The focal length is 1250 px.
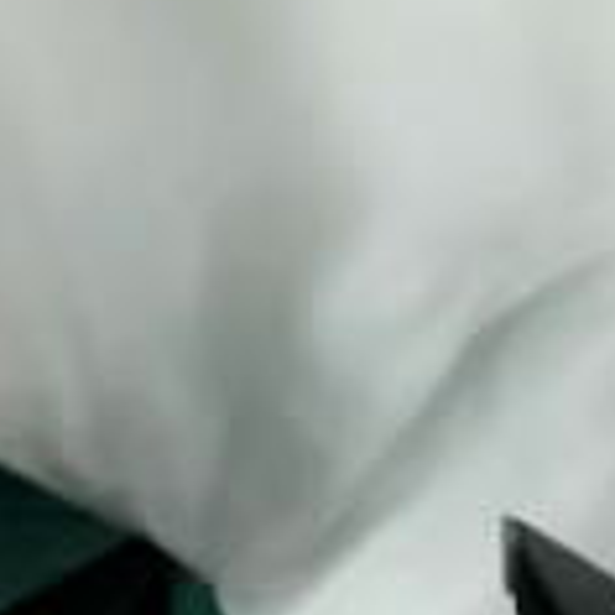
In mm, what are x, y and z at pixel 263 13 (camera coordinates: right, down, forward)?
(-5, -31, 135)

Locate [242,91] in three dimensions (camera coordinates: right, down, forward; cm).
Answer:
(-0.7, -2.4, 13.8)

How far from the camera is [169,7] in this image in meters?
0.13

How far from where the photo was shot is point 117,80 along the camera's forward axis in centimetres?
13.2

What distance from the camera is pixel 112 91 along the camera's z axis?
13.2 cm

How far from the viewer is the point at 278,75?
13.9 centimetres

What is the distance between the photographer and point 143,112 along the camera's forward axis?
135 mm

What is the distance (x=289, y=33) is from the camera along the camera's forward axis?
13.7cm

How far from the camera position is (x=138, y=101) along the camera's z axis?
134 millimetres

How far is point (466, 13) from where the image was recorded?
0.471 ft

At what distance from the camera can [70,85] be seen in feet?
0.43
